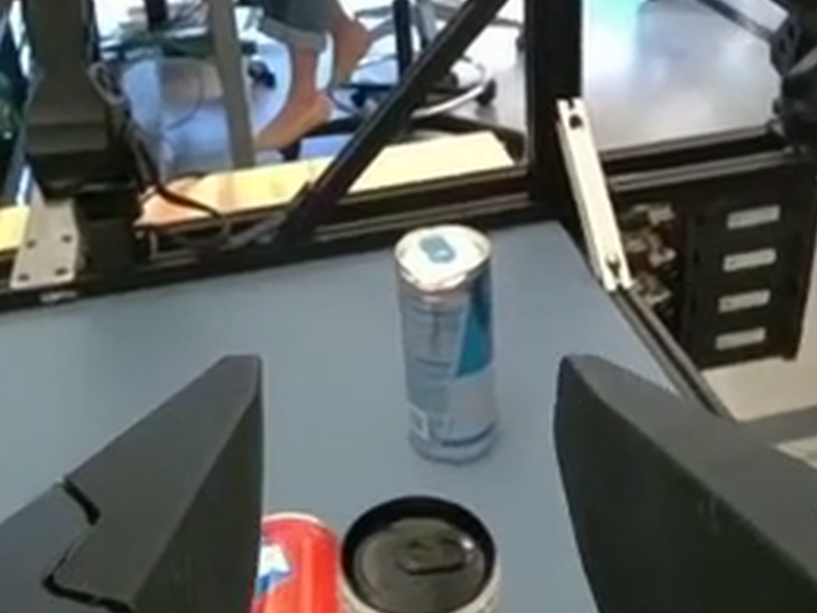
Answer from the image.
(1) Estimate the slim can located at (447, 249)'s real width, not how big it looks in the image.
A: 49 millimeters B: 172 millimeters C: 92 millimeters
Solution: A
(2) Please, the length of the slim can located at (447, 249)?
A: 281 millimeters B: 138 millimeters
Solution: B
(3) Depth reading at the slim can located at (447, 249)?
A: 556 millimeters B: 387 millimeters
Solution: A
